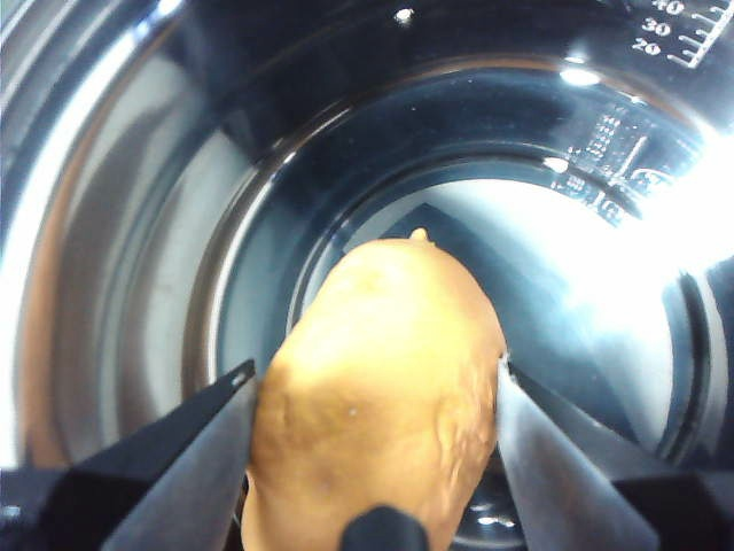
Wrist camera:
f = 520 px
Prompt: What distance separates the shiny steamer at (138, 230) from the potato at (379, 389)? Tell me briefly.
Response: Close to 0.080 metres.

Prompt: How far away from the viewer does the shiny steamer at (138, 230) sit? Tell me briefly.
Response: Somewhere near 0.141 metres.

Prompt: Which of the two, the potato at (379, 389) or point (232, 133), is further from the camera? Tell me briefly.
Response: Point (232, 133).

